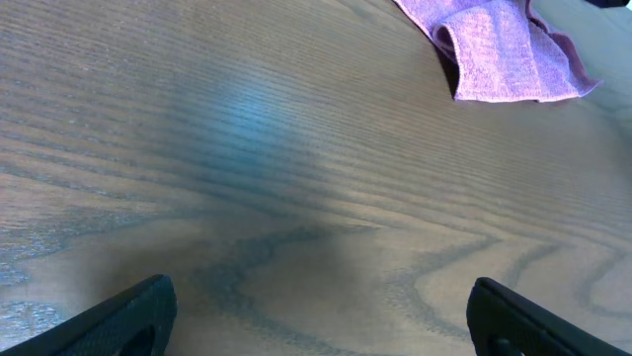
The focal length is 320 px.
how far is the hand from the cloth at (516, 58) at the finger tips Roughly 35.8 cm.
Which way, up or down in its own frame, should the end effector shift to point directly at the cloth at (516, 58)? Up.
